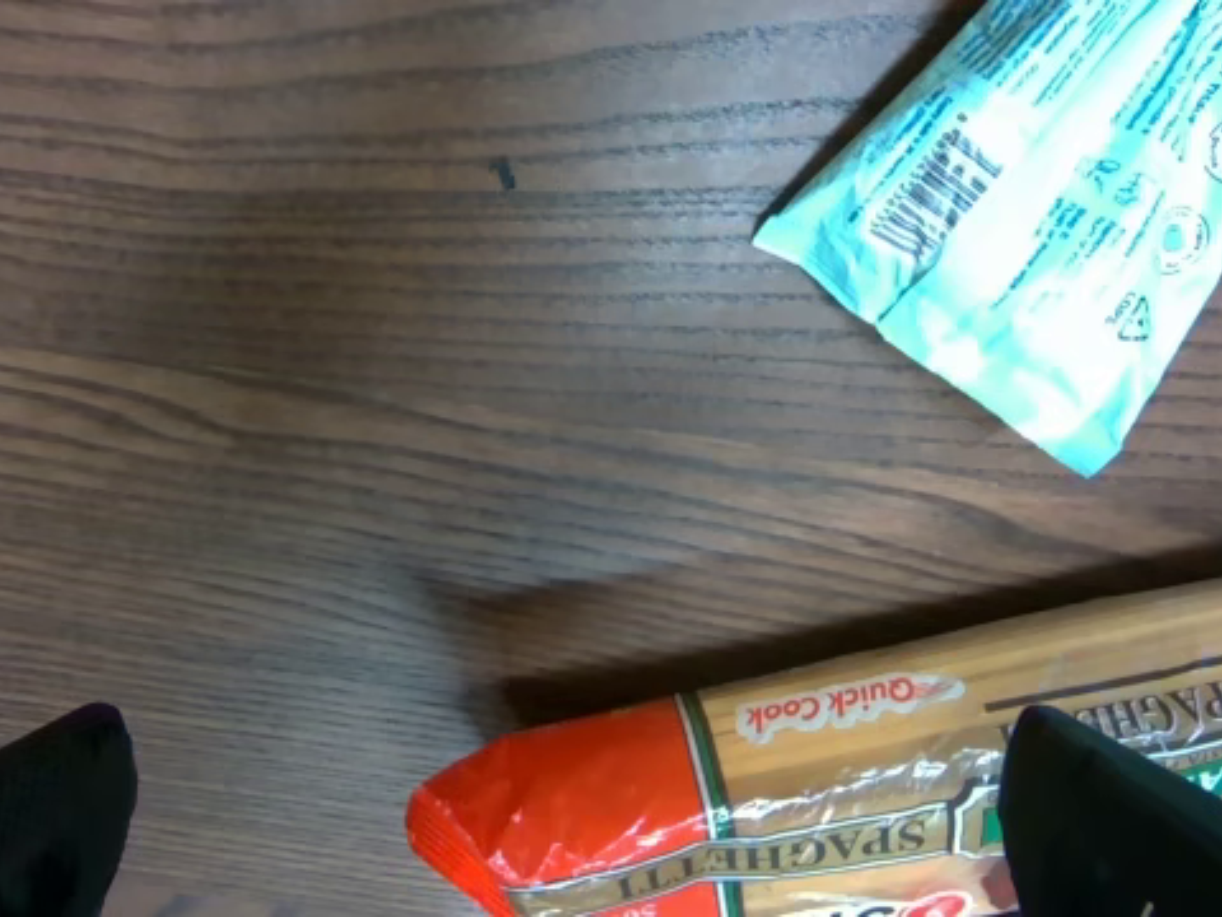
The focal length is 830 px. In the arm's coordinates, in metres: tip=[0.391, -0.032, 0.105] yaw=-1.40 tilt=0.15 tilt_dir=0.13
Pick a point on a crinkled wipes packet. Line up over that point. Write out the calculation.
Crinkled wipes packet: pixel (1017, 225)
Going straight down, the gripper lands at: (547, 460)
Gap right in the picture ≈ 0.090 m
Gap up in the picture ≈ 0.058 m
Picture right, in the arm's axes = (cos(yaw), sin(yaw)) = (cos(-1.40), sin(-1.40)) = (0.170, -0.985)
Picture up, in the arm's axes = (-sin(yaw), cos(yaw)) = (0.985, 0.170)
Move = gap right × picture right + gap up × picture up = 0.090 × (0.170, -0.985) + 0.058 × (0.985, 0.170) = (0.072, -0.079) m
Target = tip + move = (0.391, -0.032) + (0.072, -0.079) = (0.463, -0.111) m
Distance to move = √(0.072² + (-0.079)²) = 0.107 m
Lined up before moving (within 0.02 m)? 0.107 ≥ 0.02, so no
